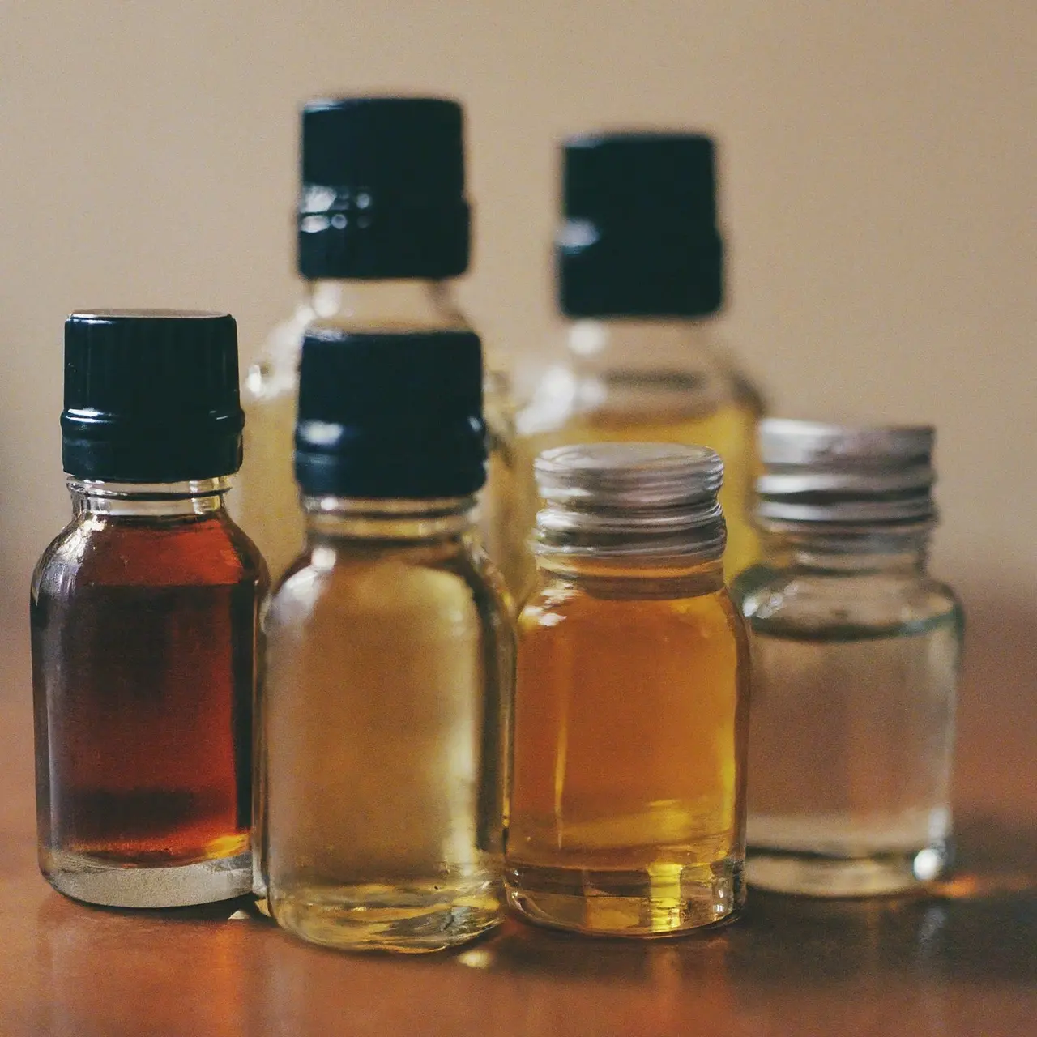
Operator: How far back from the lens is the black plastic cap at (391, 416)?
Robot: Approximately 26.5 centimetres
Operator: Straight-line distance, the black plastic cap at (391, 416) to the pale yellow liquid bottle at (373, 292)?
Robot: Approximately 4.1 centimetres
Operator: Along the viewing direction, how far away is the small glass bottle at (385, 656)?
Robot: Approximately 26.8 centimetres
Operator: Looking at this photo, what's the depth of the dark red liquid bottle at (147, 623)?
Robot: Approximately 27.7 centimetres
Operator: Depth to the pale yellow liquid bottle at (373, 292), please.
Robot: Approximately 30.2 centimetres
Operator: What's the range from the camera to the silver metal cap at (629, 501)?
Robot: Approximately 27.2 centimetres
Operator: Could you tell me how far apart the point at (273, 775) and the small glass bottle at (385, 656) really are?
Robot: Approximately 2.0 centimetres
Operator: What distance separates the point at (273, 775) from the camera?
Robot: Approximately 27.6 centimetres
